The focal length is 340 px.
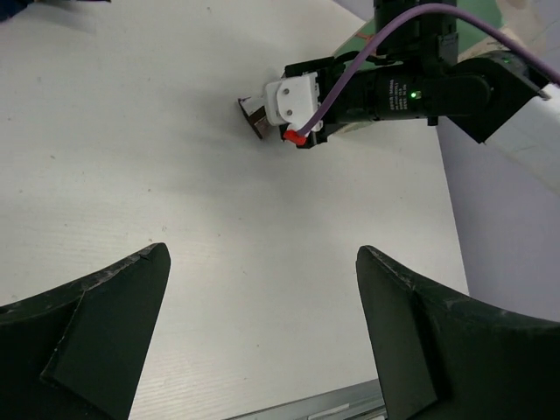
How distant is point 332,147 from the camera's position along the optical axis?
0.572 metres

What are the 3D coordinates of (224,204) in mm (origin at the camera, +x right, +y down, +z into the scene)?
(-61, -11, 427)

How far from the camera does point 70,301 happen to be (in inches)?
3.32

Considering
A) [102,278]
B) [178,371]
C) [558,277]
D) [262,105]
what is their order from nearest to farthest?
1. [102,278]
2. [178,371]
3. [262,105]
4. [558,277]

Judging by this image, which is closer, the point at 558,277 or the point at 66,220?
the point at 66,220

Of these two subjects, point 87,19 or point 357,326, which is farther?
point 357,326

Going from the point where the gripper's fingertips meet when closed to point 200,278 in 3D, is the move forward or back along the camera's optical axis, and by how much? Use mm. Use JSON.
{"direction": "forward", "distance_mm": 237}

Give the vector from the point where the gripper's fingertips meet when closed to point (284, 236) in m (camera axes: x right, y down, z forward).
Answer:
(0.021, 0.015, 0.320)

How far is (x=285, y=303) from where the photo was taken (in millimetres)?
444

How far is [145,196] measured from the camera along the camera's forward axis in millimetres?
373

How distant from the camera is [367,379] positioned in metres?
0.496

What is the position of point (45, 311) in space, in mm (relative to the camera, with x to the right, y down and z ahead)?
(-51, 22, 76)

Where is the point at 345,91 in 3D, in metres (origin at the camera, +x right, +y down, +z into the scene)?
(0.075, -0.128, 0.360)

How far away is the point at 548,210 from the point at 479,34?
454mm

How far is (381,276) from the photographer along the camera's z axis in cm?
11.5

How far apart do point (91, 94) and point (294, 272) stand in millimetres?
321

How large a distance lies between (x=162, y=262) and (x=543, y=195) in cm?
79.6

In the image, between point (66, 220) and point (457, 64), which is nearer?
point (457, 64)

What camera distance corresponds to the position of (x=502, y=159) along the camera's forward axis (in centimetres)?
74.0

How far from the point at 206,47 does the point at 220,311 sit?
35.1cm

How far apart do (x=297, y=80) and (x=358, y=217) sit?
0.304 m

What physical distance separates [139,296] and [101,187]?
26.8 centimetres

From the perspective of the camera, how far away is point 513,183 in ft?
2.363

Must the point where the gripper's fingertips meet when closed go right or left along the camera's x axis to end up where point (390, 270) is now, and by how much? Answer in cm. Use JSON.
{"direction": "right", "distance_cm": 4.3}

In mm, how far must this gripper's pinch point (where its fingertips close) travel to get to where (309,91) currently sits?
224

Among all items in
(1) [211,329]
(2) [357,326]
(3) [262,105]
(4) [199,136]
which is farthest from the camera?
(2) [357,326]

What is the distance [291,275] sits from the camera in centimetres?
46.1
